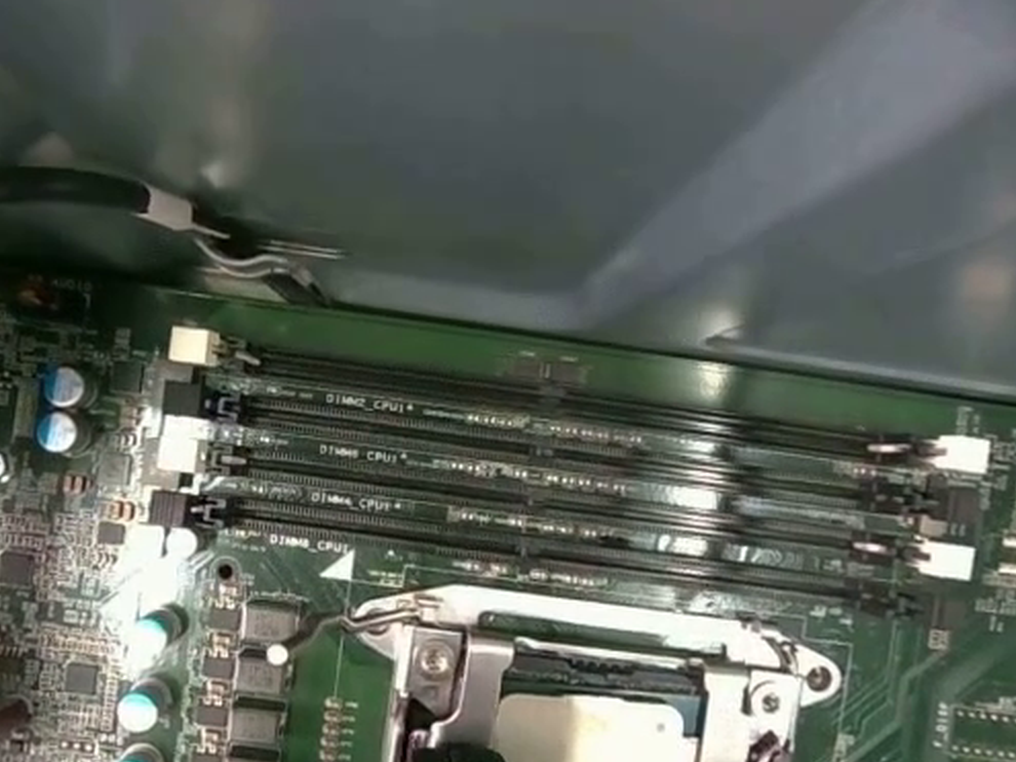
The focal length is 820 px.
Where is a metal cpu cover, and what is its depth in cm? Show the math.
Location: (670, 748)
Edge pixels: (394, 708), (789, 758)
Span in pixels = √((789 − 394)² + (758 − 708)²) = 398 px
Real span ≈ 8.1 cm
Depth = focal length × real span / span in pixels = 820 × 8.1 / 398 = 16.7 cm
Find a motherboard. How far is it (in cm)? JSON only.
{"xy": [208, 553], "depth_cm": 16.8}
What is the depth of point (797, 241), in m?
0.096
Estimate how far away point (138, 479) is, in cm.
16.7
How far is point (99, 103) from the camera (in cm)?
9.1
